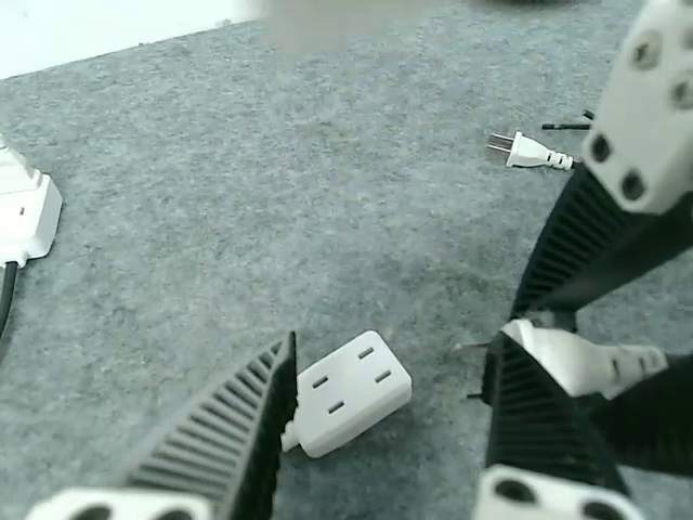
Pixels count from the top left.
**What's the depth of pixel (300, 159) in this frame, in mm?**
247

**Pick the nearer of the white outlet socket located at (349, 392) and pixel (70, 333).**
white outlet socket located at (349, 392)

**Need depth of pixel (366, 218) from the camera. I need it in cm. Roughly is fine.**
23

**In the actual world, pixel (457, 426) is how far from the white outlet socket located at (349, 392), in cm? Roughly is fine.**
5

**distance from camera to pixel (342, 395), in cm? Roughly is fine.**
17

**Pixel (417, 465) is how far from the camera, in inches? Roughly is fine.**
7

